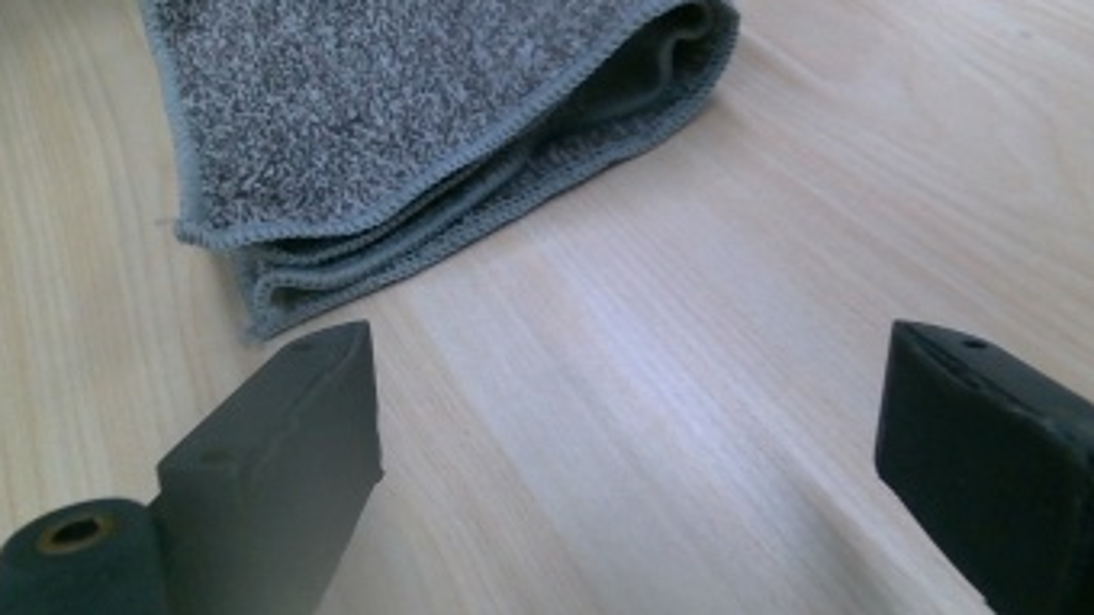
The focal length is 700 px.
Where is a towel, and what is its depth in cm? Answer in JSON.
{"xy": [416, 75], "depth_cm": 18.0}
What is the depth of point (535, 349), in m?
0.152
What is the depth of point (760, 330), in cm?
14.6
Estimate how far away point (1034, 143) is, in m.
0.162
